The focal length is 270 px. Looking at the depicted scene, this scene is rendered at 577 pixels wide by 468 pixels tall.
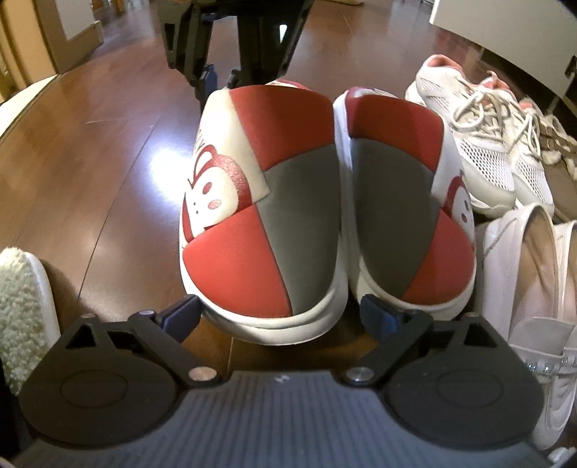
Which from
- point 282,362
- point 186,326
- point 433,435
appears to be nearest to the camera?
point 433,435

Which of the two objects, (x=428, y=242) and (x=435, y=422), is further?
(x=428, y=242)

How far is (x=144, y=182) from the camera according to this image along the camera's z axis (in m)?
0.251

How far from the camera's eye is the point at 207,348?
176 mm

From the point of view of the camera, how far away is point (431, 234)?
0.126 m

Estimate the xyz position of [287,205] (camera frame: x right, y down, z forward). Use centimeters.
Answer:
(0.2, -1.2, 12.2)

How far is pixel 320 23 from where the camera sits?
0.511m

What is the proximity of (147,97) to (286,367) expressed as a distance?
394mm

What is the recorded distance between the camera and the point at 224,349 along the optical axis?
0.177m

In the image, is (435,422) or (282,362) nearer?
(435,422)

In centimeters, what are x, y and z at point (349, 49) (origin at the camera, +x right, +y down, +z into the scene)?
(12.6, -35.3, 42.6)

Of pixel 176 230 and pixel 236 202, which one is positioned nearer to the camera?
pixel 236 202

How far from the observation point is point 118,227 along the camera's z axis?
225mm

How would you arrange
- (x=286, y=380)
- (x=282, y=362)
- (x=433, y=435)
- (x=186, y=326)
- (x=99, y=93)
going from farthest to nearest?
(x=99, y=93), (x=282, y=362), (x=186, y=326), (x=286, y=380), (x=433, y=435)

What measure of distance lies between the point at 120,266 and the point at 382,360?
0.223 meters

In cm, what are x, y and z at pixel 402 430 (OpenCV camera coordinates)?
(2.2, 3.7, 3.7)

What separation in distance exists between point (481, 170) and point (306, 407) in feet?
0.880

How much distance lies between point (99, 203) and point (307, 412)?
286 mm

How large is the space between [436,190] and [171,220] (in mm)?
209

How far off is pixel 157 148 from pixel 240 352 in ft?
0.770

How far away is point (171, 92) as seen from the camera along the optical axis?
33.4 centimetres

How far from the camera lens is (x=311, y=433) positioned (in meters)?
0.039

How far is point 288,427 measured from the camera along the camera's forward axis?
41mm
